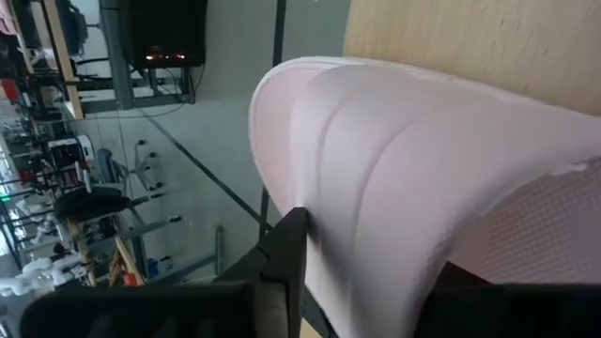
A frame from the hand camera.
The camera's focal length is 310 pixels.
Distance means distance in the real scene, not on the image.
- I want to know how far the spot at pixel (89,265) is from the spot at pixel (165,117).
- 1.58 meters
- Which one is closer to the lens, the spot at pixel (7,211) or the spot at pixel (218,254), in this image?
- The spot at pixel (218,254)
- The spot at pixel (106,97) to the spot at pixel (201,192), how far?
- 1.05 meters
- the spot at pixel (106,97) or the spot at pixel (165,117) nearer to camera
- The spot at pixel (106,97)
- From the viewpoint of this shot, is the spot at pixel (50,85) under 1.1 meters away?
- No
